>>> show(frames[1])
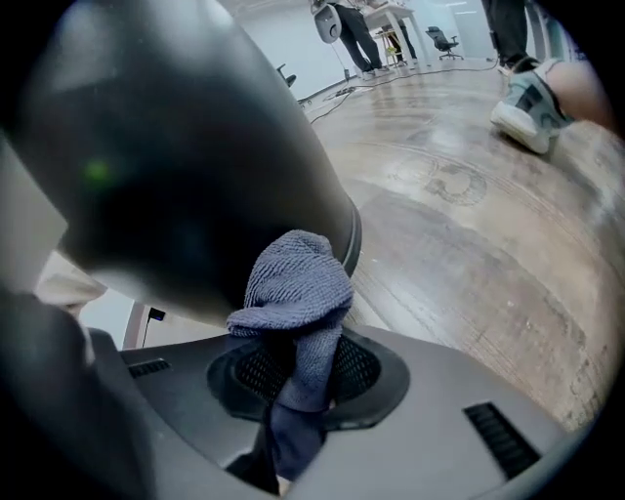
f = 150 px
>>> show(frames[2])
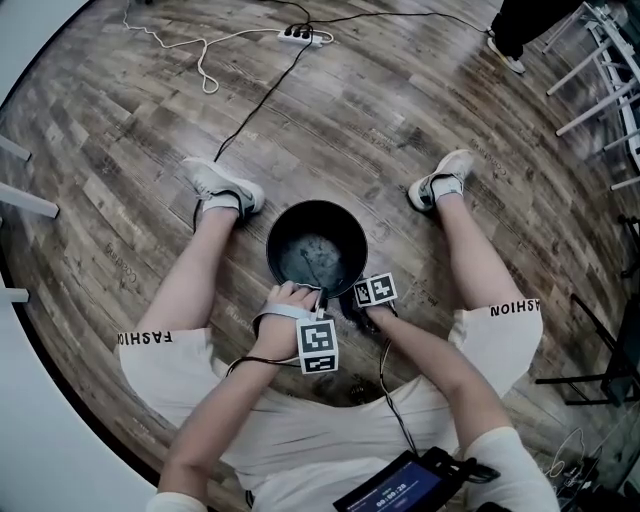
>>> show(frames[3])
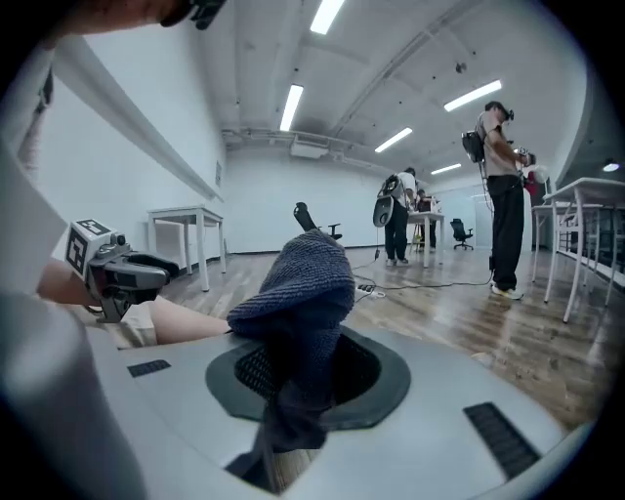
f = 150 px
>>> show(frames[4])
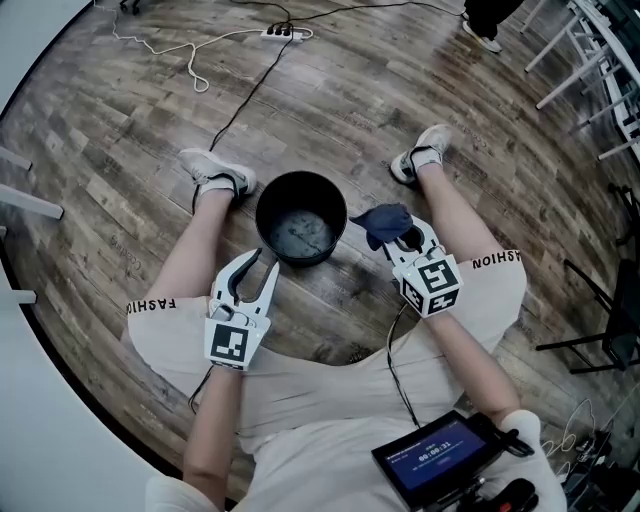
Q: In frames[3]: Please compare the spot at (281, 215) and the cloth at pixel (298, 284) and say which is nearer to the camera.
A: the cloth at pixel (298, 284)
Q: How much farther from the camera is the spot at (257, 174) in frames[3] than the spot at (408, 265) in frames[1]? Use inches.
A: 137.5 inches
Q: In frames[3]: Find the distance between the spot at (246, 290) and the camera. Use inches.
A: 49.5 inches
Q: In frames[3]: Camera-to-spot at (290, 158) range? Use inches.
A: 149.4 inches
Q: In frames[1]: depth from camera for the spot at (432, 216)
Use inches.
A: 4.3 inches
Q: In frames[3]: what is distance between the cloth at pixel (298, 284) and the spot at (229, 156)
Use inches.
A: 184.3 inches
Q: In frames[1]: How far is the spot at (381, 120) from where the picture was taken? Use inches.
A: 10.3 inches
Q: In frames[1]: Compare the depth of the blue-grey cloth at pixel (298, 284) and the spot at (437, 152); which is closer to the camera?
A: the blue-grey cloth at pixel (298, 284)
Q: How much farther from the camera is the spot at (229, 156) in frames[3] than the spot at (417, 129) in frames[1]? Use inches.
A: 124.7 inches
